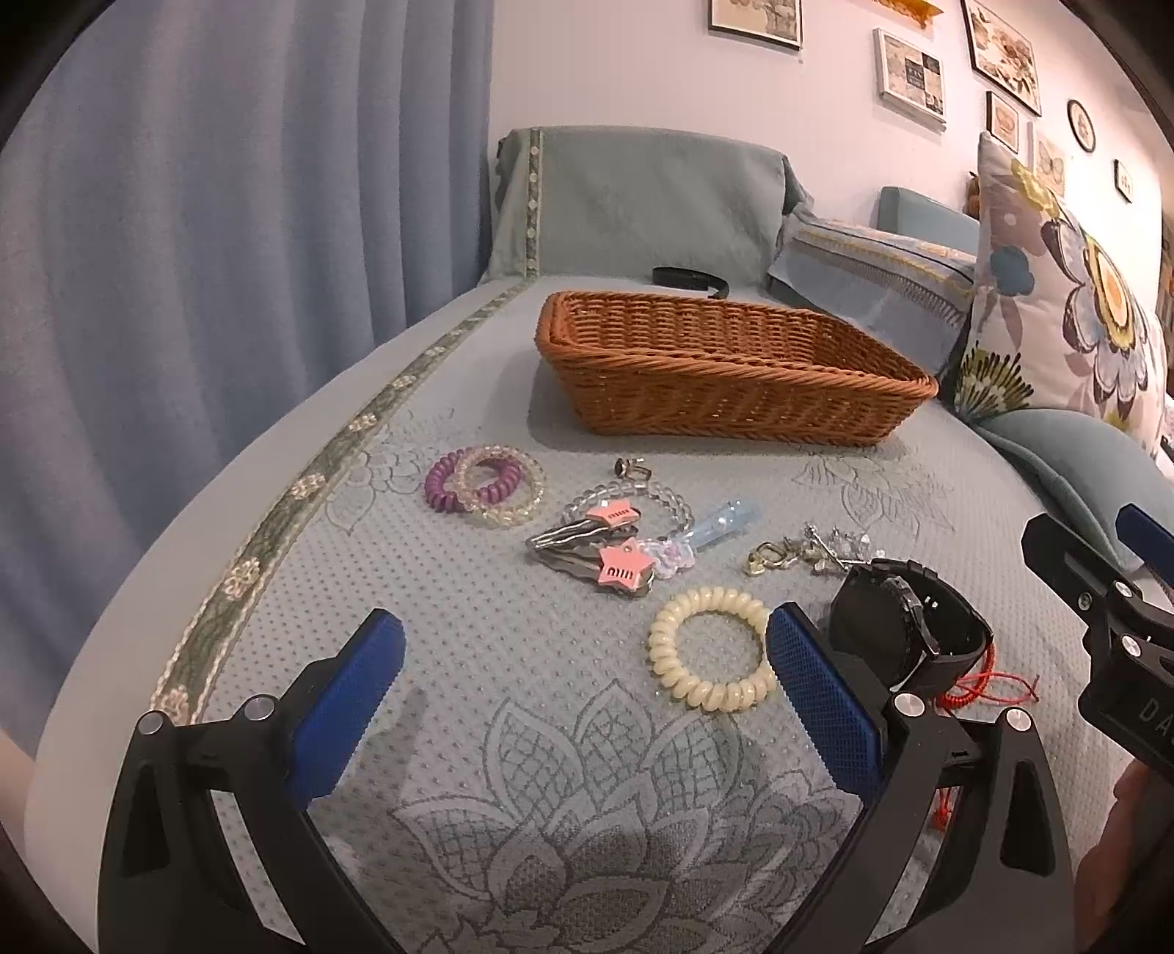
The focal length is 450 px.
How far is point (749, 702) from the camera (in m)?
0.137
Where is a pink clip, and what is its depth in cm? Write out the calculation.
Position in the image: (625, 561)
Edges: (600, 558), (647, 569)
Span in the image = √((647 - 600)² + (569 - 558)²) = 48 px
True span ≈ 2.0 cm
Distance from the camera = focal length · true span / span in the image = 450 · 2.0 / 48 = 18.8 cm
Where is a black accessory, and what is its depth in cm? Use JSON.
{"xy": [915, 630], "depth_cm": 11.8}
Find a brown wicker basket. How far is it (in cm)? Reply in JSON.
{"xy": [637, 362], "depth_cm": 23.0}
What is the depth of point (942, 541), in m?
0.205
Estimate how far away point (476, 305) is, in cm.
72.7
